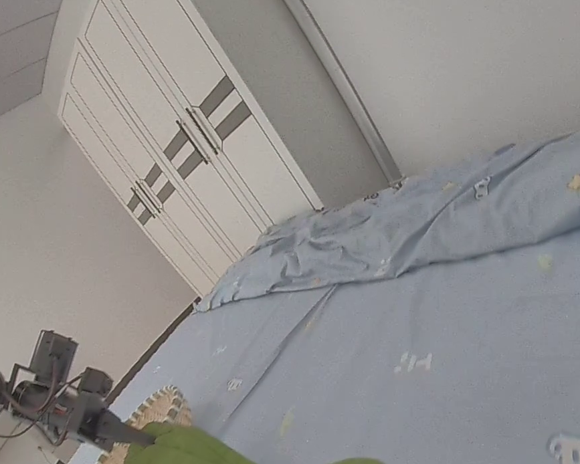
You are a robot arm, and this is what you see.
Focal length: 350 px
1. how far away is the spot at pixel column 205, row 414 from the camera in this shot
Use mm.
roughly 612 mm
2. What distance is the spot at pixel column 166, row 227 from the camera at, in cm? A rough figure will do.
roughly 232 cm
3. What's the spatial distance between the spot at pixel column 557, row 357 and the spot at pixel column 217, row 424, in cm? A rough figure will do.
roughly 54 cm
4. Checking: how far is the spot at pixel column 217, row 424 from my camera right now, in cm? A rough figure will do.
roughly 55 cm
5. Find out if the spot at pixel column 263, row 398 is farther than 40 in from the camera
no
